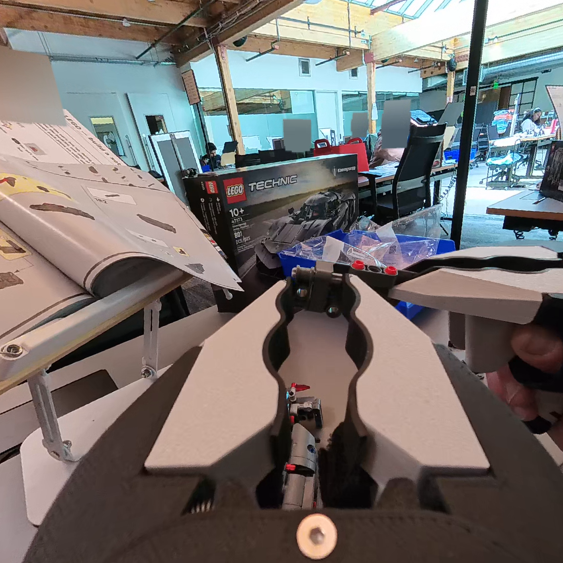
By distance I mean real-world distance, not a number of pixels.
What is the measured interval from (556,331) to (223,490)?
0.155 m

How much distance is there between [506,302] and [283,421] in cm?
11.6

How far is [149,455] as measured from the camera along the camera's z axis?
0.213 feet

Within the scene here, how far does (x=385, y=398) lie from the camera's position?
7.2 centimetres

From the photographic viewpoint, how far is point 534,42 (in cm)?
491.0

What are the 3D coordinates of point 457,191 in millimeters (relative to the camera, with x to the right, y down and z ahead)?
(836, -413, 1471)

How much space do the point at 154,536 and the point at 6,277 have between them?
0.314 m

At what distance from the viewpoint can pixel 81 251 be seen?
0.991ft

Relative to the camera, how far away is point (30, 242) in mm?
316

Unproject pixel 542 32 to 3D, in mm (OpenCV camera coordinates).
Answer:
(3971, -3713, 4814)

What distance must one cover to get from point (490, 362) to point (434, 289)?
56 mm

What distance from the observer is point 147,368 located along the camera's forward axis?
1.547ft

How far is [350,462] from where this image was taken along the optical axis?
26.6 cm

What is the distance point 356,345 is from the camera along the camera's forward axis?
9.9cm

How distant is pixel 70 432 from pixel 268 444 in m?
0.455

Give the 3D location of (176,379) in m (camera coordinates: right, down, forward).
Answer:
(-0.026, 0.026, 0.084)

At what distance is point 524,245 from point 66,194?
1.361 ft

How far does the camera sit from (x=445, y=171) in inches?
135.07
